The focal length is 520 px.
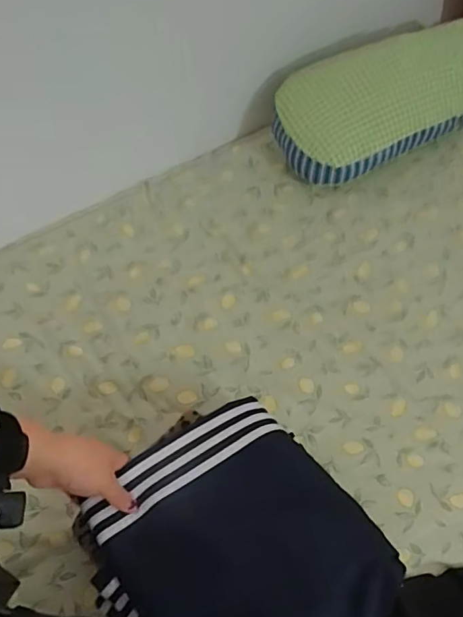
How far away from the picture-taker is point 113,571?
0.51 metres

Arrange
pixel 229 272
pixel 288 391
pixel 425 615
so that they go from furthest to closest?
1. pixel 229 272
2. pixel 288 391
3. pixel 425 615

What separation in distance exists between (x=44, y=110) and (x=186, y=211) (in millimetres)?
266

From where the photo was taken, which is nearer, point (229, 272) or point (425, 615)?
point (425, 615)

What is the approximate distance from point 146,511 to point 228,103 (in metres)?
0.70

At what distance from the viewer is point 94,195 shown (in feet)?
3.21

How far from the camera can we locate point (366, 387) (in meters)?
0.72

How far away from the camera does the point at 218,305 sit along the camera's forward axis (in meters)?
0.82

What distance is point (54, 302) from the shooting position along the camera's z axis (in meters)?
0.82

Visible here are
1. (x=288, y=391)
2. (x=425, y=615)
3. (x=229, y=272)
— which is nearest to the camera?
(x=425, y=615)

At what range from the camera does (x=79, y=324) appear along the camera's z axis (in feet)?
2.62

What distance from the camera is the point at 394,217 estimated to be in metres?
0.88

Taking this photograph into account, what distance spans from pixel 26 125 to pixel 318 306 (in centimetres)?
47.0

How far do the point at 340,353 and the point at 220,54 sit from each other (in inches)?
18.43

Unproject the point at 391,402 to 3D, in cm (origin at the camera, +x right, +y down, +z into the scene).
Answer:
(23.0, 13.4, 71.3)

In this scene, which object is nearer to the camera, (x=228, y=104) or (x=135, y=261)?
(x=135, y=261)

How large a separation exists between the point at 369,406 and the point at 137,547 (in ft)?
1.23

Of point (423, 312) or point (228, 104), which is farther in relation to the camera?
point (228, 104)

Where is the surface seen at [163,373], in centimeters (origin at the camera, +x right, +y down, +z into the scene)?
(-9.6, 9.6, 74.7)

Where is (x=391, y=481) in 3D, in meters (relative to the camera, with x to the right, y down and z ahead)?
(0.214, 0.230, 0.646)

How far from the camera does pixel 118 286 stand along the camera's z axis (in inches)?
33.19

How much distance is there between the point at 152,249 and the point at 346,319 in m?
0.33

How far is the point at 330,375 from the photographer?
0.73 m
